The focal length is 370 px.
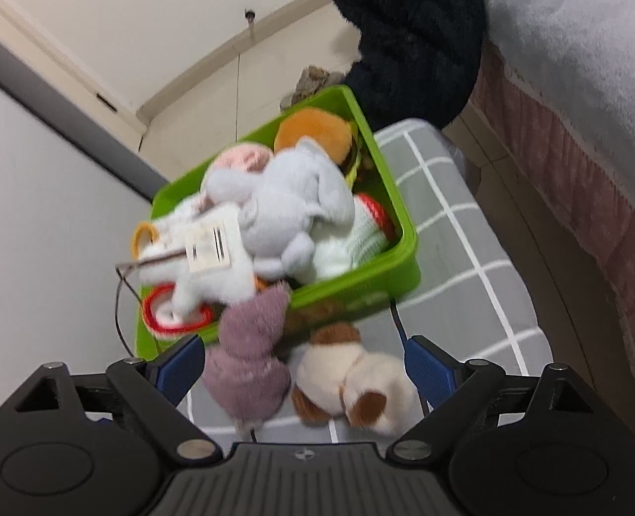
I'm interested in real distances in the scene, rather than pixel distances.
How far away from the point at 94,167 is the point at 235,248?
501 millimetres

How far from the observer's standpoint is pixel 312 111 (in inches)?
11.26

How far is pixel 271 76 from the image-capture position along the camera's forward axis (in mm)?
1182

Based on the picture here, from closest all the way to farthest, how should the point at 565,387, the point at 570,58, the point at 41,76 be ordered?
the point at 565,387 → the point at 570,58 → the point at 41,76

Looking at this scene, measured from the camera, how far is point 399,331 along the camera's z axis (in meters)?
0.237

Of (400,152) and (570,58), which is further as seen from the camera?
(400,152)

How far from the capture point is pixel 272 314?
218 mm

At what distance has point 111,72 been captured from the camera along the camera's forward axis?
1352mm

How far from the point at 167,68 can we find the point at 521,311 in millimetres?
1739

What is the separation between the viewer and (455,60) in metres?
0.282

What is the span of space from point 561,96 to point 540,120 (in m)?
0.075

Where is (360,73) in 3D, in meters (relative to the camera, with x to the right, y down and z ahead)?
(0.047, -0.194, 0.348)

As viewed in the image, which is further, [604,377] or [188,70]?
[188,70]

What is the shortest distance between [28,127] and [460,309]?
2.135ft

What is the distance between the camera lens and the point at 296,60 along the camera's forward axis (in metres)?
1.153

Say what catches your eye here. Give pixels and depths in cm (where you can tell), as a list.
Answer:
- brown-and-cream plush dog (354, 380): 20.2 cm
- mauve plush (251, 370): 23.3 cm
- green basket (380, 253)
- pale blue blanket (587, 25)
- white plush rabbit (280, 207): 21.9 cm
- thin brown cord (117, 315)

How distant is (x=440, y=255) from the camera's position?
0.806ft

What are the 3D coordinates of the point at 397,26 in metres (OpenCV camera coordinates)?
(0.079, -0.224, 0.296)
